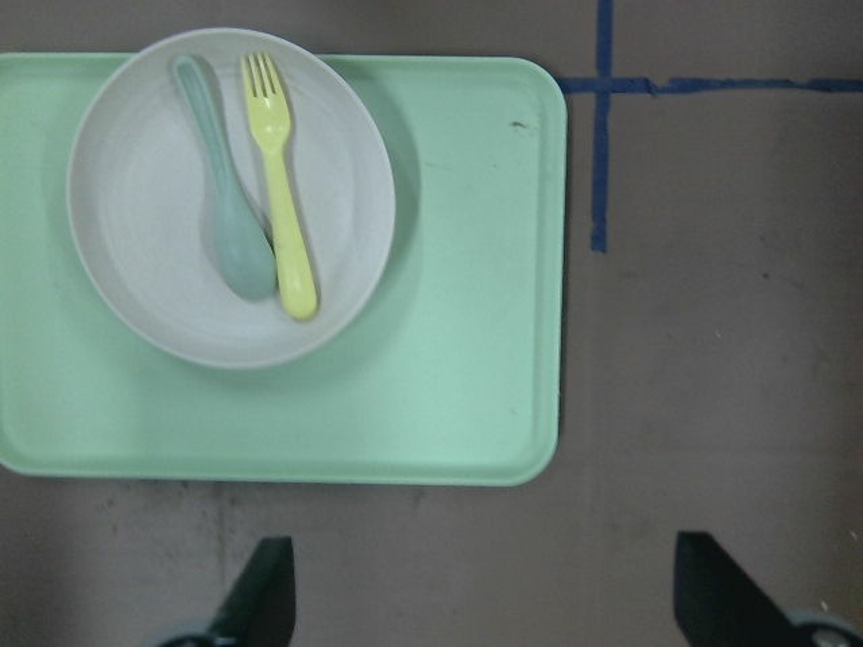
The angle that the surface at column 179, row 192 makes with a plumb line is 89 degrees.
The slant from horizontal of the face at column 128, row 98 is 57 degrees.
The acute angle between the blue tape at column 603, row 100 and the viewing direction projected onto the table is 1 degree.
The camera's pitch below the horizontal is 85 degrees.
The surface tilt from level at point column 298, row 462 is 1 degree.
